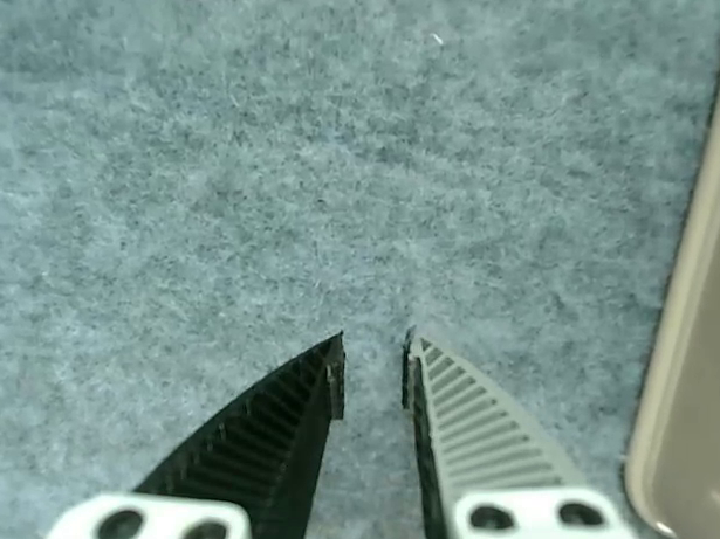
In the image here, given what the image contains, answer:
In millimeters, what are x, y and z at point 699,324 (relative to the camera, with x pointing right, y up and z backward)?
(74, -12, -116)

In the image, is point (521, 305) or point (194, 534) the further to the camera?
point (521, 305)

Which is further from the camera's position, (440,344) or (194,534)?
(440,344)

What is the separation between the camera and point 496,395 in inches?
3.94

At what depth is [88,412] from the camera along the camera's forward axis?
0.132 metres

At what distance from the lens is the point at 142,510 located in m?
0.072

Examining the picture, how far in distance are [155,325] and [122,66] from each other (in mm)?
59

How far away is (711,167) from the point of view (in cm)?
11.4

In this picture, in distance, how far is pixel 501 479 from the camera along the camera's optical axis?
0.082m

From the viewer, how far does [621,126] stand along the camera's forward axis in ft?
0.381

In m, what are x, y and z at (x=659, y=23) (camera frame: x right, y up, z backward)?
(0.064, 0.052, -0.112)

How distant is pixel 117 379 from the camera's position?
0.428ft

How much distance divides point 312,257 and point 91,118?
0.191 ft

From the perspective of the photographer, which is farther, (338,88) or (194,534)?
(338,88)

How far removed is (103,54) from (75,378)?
77 millimetres

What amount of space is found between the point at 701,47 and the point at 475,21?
1.92 inches

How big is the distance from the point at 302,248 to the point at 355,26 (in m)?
0.050

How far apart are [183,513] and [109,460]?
77 millimetres

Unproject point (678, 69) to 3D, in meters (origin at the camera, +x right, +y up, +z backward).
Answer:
(0.068, 0.043, -0.114)

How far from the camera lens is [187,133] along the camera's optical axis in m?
0.120

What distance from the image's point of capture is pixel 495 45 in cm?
11.4
